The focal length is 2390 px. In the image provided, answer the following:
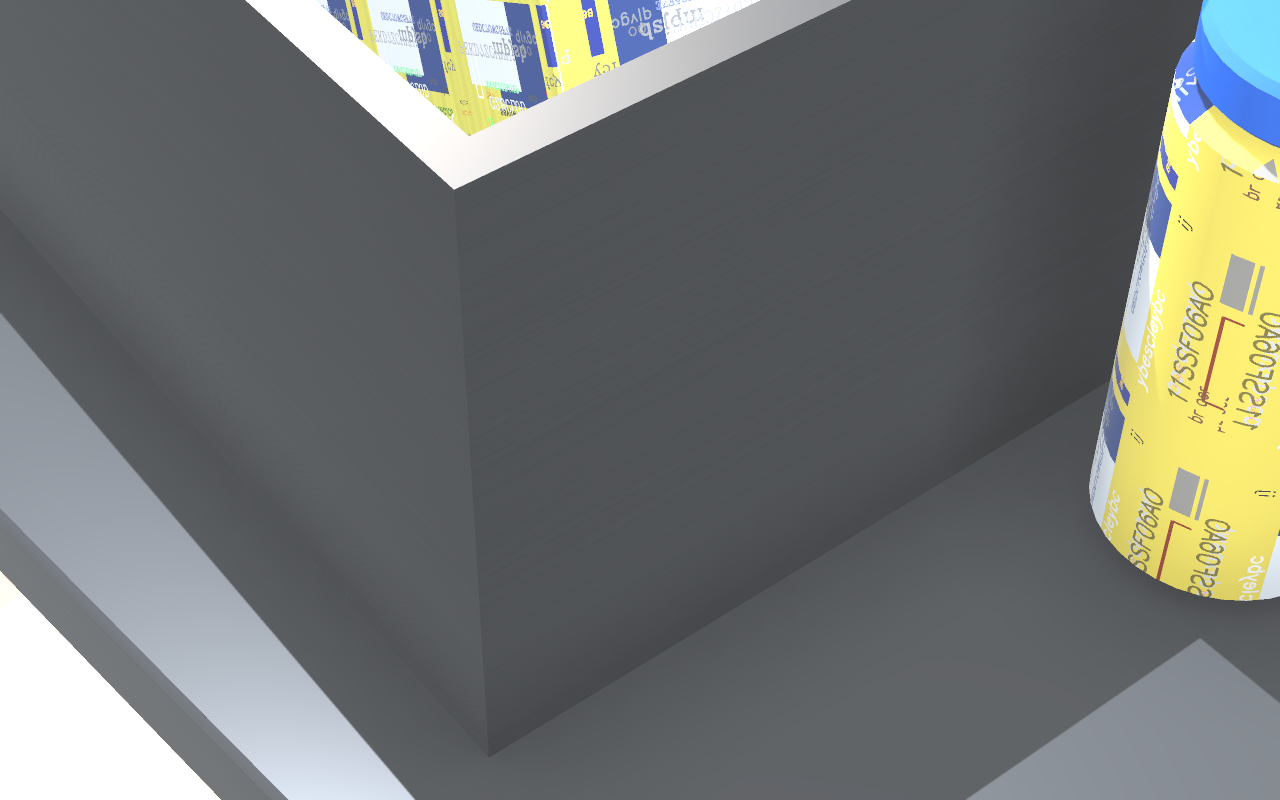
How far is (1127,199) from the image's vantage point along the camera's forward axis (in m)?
0.583

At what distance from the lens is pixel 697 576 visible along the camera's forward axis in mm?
558

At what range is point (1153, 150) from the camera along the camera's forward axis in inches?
22.70

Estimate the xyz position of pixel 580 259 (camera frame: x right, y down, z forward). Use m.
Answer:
(-0.011, -0.027, 0.460)

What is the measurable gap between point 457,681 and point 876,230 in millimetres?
139

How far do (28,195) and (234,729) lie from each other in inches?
7.07

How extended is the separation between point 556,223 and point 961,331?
152 mm

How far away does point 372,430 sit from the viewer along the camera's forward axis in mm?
513

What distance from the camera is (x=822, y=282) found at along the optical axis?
20.41 inches

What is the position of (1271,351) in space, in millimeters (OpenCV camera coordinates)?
(136, -10, 515)

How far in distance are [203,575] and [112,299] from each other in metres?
0.088

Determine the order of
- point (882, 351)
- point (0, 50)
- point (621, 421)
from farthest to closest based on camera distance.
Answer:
point (0, 50)
point (882, 351)
point (621, 421)

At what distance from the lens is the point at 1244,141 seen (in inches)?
19.27

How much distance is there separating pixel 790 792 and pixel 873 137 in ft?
0.493

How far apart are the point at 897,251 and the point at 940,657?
0.336 feet

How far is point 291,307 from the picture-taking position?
1.706ft

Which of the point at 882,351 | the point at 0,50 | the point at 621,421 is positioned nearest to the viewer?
the point at 621,421

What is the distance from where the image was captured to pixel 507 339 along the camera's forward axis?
46.0 centimetres

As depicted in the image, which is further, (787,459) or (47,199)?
(47,199)

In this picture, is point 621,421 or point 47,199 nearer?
point 621,421

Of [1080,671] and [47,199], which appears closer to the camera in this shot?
[1080,671]

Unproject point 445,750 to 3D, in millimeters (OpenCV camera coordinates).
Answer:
(-45, 80, 547)

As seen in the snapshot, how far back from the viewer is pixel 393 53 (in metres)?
0.607
